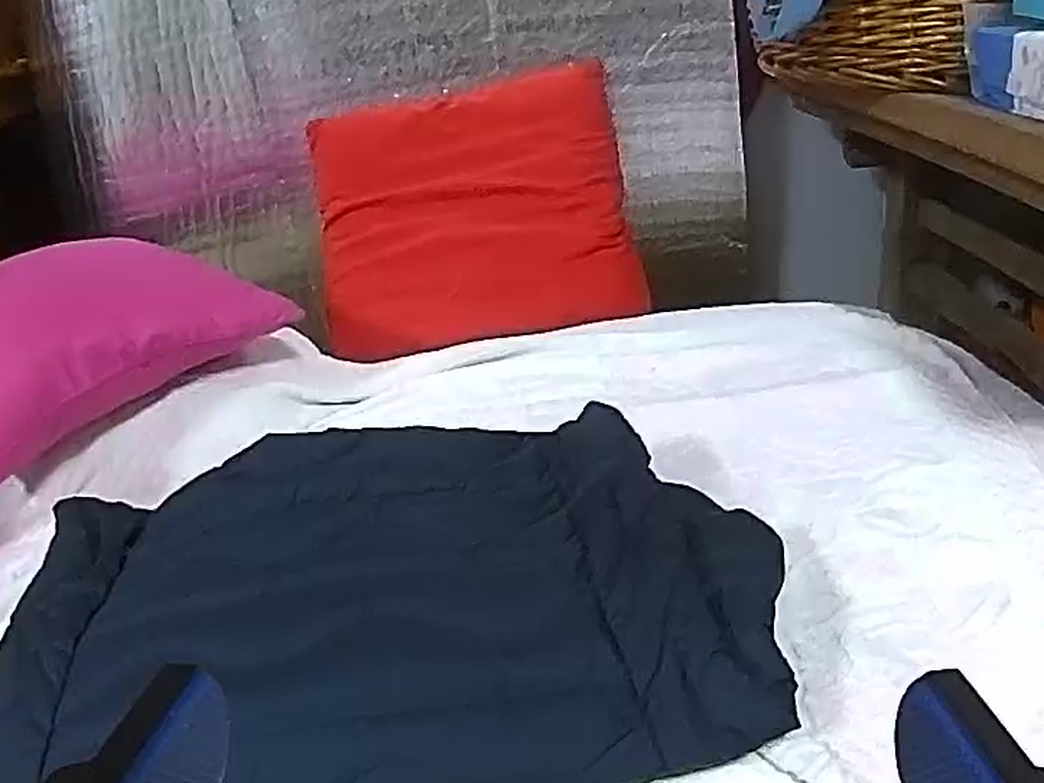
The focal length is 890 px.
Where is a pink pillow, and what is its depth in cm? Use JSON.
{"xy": [52, 337], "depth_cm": 72.3}
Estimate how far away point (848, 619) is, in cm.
52.2
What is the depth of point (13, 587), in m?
0.647
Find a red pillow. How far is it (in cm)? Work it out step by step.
Location: (470, 213)
Endpoints: (323, 238), (621, 185)
Size in pixels = sqrt((621 - 323)^2 + (238 - 185)^2) = 303 px
Actual size ≈ 39.1 cm
Distance from the camera = focal length * actual size / size in pixels = 890 * 39.1 / 303 = 114.8 cm
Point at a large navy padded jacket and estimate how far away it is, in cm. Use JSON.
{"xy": [431, 624], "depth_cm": 46.5}
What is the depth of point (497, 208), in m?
1.083
